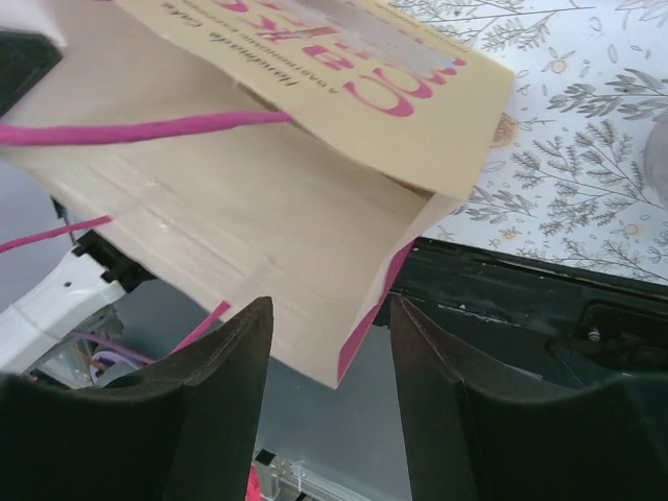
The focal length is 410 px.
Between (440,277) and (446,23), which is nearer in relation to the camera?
(446,23)

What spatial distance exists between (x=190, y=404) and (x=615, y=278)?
0.41m

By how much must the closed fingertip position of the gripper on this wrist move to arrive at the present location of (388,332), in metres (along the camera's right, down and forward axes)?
(0.069, 0.077, 0.363)

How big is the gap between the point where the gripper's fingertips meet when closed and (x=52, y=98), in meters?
0.17

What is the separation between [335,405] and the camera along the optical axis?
627 millimetres

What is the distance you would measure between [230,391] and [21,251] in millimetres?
783

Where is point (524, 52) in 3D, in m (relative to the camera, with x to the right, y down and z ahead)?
(0.151, -0.160, 0.322)

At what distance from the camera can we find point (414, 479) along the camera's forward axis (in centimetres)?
10.4

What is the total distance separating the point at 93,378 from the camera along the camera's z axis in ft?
2.92

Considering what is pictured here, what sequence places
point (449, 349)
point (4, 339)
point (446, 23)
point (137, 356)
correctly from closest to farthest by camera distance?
point (449, 349) → point (446, 23) → point (4, 339) → point (137, 356)

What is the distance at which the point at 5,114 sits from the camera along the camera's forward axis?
7.53 inches

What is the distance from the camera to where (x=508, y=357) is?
45.1 cm

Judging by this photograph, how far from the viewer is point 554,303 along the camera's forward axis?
0.40m

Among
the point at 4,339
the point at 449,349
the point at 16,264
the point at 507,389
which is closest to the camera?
the point at 507,389

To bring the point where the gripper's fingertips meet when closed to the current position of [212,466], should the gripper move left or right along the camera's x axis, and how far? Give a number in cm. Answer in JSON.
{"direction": "left", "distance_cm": 2.2}

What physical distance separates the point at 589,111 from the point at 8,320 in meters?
0.57

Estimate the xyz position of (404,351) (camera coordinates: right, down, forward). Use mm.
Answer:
(20, 28, 118)

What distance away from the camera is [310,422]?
67.7cm

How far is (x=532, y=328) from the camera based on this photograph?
42.3cm

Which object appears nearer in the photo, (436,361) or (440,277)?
(436,361)

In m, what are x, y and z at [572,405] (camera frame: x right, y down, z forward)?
(0.024, 0.015, 0.041)

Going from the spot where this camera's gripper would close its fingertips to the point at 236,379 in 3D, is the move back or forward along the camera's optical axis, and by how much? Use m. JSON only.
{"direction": "back", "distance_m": 0.053}

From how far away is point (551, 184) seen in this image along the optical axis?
355 millimetres

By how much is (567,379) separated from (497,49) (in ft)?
1.10

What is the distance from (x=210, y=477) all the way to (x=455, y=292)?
0.40m

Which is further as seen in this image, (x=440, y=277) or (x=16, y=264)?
(x=16, y=264)

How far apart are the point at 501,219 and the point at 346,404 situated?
37.0 centimetres
